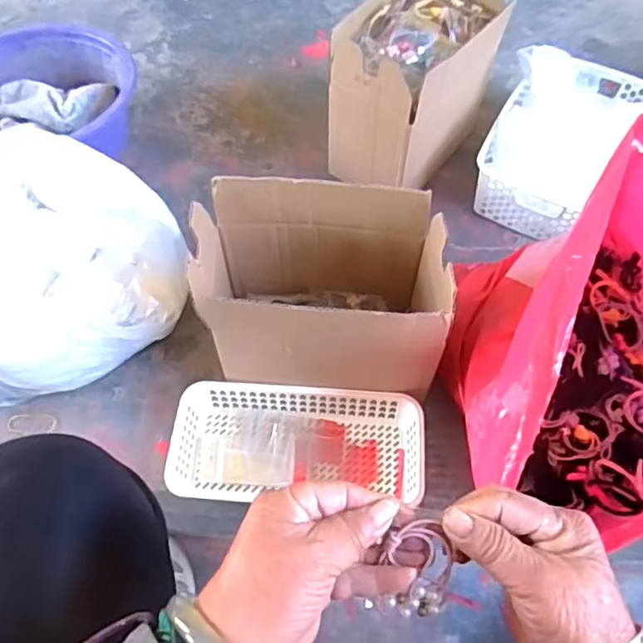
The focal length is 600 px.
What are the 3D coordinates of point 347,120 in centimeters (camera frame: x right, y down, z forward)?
(3.5, -27.0, 80.3)

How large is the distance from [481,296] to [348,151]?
299mm

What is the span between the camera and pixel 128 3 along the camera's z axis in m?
1.158

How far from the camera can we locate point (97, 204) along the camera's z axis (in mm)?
731

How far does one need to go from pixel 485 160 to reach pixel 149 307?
483 millimetres

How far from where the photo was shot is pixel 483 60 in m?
0.804

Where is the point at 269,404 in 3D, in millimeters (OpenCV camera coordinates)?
(-60, 96, 692)

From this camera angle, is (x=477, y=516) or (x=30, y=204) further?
(x=30, y=204)

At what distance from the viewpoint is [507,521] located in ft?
1.052

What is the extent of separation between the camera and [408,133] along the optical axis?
748 millimetres

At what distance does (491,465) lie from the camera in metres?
0.490

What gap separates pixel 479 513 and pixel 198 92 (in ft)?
2.939

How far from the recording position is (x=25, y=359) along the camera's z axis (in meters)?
0.633

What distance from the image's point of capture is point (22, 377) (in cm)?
64.4

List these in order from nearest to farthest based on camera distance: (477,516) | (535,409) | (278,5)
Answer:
(477,516), (535,409), (278,5)

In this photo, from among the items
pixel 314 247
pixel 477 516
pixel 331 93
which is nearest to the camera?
pixel 477 516

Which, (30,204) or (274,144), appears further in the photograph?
(274,144)

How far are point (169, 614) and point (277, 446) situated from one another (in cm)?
38.7

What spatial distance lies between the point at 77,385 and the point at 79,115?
436 mm

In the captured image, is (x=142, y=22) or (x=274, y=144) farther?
(x=142, y=22)

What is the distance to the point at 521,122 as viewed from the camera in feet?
2.740

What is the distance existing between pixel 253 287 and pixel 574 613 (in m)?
0.526

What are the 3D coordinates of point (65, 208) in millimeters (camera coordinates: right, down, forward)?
(-310, -136, 726)
